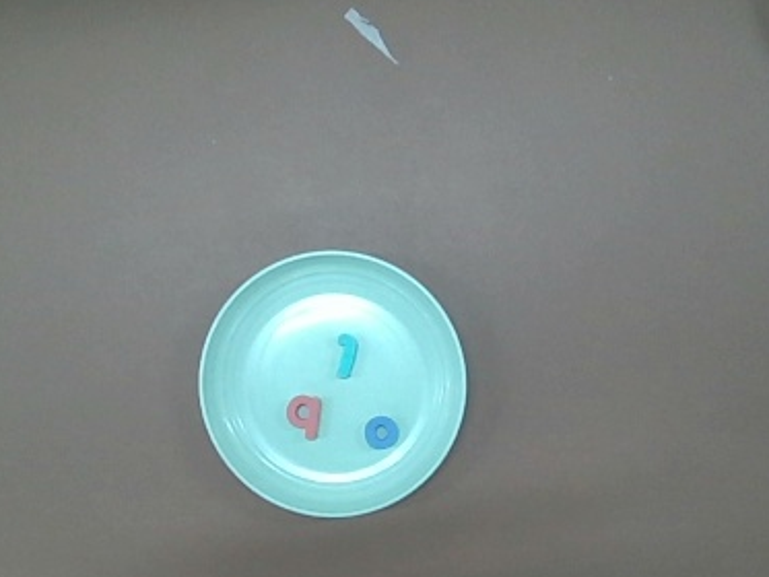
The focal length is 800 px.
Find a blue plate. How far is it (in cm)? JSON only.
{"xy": [335, 361], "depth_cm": 60.9}
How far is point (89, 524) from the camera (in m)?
0.627
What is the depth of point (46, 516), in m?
0.627
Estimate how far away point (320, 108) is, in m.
0.603
